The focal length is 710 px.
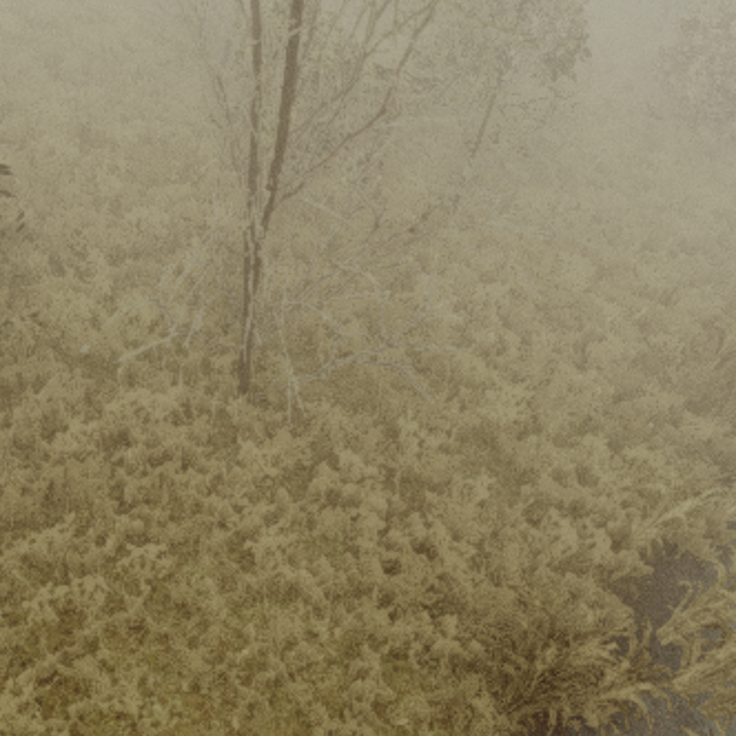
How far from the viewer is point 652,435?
1024cm

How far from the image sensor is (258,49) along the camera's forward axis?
683cm

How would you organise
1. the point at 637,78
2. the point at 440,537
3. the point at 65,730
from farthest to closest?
the point at 637,78
the point at 440,537
the point at 65,730

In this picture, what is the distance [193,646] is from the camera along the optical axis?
21.7 feet

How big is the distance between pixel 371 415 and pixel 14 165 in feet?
20.7

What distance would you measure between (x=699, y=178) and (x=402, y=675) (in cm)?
1231

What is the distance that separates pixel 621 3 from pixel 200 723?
22.5m

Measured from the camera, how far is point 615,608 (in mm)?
7956

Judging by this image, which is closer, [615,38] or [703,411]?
[703,411]

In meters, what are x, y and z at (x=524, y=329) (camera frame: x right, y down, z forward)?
(2.22, -0.57, 10.70)

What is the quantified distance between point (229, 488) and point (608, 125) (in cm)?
1214

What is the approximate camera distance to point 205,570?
23.0ft

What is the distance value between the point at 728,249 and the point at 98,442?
38.9 feet

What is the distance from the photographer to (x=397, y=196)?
39.1 ft

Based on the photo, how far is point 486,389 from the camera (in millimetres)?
9737

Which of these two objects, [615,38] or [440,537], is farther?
[615,38]

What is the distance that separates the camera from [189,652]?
6.29 meters

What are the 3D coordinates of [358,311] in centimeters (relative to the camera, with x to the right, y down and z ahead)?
(-19, -81, 1021)

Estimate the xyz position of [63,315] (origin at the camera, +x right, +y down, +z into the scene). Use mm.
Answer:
(-3738, -636, 8285)

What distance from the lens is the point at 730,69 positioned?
15.6 meters

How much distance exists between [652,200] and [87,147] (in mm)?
10125

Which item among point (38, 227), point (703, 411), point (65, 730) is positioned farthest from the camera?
point (703, 411)
